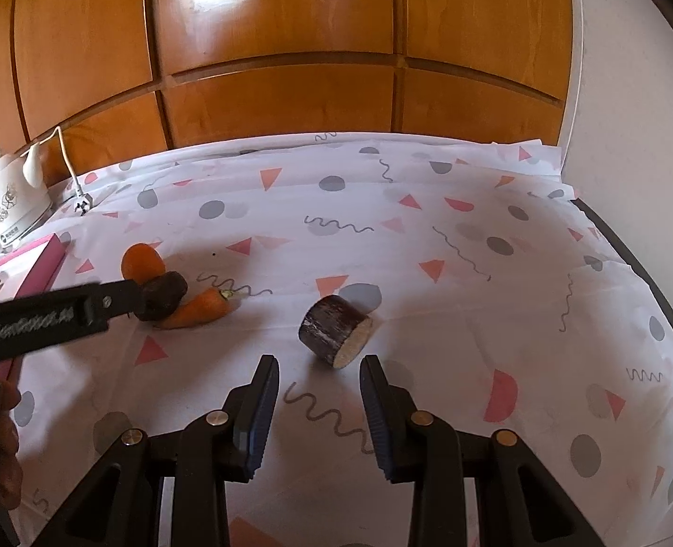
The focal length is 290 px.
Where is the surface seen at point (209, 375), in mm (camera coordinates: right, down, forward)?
(-76, 61, 155)

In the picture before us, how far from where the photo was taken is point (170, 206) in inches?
12.12

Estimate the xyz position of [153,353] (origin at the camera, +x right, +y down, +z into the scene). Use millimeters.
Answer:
(-122, 53, 162)

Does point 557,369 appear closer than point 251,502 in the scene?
No

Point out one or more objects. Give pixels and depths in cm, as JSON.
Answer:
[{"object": "cut log", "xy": [335, 329], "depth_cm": 14.8}]

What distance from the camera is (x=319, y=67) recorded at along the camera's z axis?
0.370 metres

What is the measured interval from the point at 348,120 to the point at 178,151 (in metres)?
0.286

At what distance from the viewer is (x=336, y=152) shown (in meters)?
0.402

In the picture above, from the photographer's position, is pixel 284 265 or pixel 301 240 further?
pixel 301 240

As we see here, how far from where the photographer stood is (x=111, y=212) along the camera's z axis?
0.956 feet

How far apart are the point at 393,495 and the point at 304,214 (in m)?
0.255

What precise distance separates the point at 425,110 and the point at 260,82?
0.898ft

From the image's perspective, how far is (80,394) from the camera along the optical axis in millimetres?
125

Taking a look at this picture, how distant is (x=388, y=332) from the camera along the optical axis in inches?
7.23

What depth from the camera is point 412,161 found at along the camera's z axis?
328 millimetres

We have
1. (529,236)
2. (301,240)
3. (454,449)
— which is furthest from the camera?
(529,236)

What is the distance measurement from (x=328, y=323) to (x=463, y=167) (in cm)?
29.5

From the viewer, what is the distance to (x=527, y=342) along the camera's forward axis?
174 millimetres
